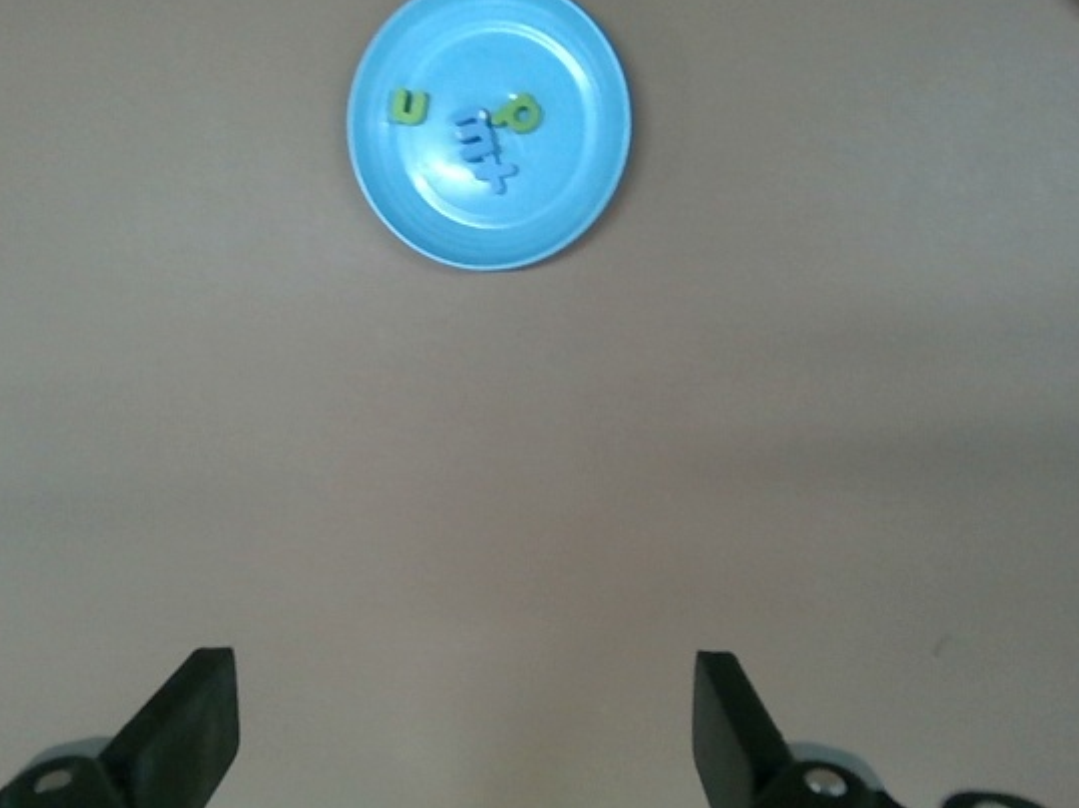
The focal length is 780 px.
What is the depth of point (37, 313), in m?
0.631
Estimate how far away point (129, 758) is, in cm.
11.5
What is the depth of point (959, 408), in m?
0.571
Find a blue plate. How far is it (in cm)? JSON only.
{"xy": [488, 107], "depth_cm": 56.0}
